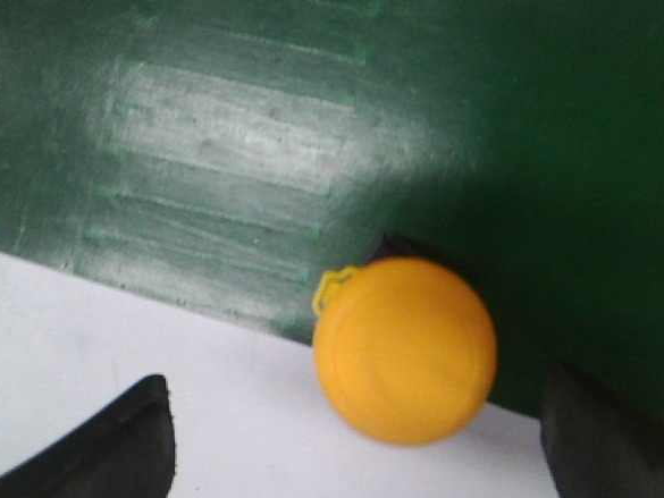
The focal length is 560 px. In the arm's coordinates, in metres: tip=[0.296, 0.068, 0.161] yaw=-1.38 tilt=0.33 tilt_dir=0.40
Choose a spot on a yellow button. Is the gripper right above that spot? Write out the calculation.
Yellow button: at (405, 346)
Where the gripper would land: (373, 378)
Offset right in the picture ≈ 0.008 m
Offset up in the picture ≈ 0.009 m
Picture right, in the arm's axes = (cos(yaw), sin(yaw)) = (cos(-1.38), sin(-1.38)) = (0.190, -0.982)
Picture up, in the arm's axes = (-sin(yaw), cos(yaw)) = (0.982, 0.190)
Move = offset right × picture right + offset up × picture up = 0.008 × (0.190, -0.982) + 0.009 × (0.982, 0.190) = (0.010, -0.006) m
Goal = tip + move = (0.296, 0.068) + (0.010, -0.006) = (0.306, 0.062) m
Length of the move = √(0.010² + (-0.006)²) = 0.012 m
Lined up (within 0.02 m)? 0.012 < 0.02, so yes
